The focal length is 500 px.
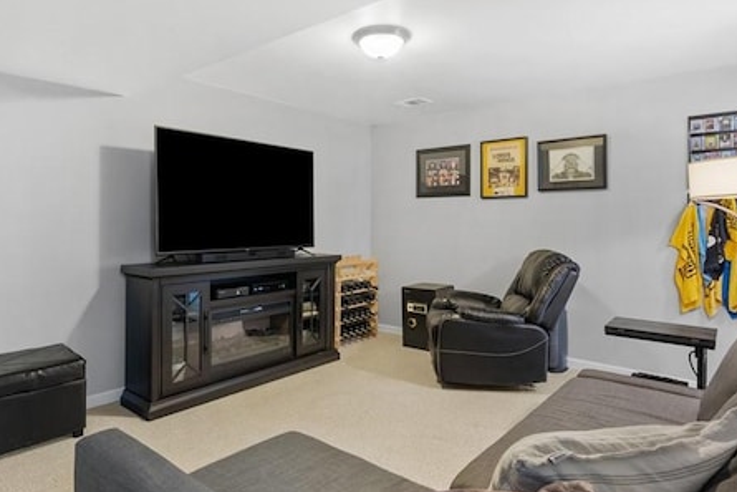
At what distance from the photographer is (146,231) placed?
11.6ft

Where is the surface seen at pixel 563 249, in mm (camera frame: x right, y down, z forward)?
(1680, 17, 4425)

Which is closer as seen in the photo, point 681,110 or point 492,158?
point 681,110

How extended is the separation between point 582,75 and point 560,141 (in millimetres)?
692

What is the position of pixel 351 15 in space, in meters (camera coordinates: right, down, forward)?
(-0.09, -1.23, 2.58)

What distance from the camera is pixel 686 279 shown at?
3.83m

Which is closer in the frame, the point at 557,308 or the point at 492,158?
the point at 557,308

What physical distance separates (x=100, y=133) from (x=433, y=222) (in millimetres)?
3255

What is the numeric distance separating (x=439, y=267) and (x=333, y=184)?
1405mm

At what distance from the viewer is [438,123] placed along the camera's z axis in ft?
17.0

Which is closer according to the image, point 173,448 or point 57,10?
point 57,10

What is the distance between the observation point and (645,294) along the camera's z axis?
4.06 metres

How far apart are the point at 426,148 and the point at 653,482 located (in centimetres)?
451

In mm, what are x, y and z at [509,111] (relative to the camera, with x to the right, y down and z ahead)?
(1308, -1265, 4675)

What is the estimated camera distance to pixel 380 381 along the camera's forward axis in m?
3.88

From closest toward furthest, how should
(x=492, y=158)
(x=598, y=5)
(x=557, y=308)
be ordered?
(x=598, y=5) → (x=557, y=308) → (x=492, y=158)

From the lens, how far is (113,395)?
337 cm

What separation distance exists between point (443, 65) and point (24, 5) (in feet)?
8.28

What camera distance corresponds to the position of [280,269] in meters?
3.89

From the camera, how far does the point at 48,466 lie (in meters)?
2.47

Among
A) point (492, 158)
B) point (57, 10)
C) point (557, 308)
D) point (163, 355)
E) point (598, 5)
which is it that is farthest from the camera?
point (492, 158)

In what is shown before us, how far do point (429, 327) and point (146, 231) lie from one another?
225cm

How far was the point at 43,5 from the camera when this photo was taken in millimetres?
1941
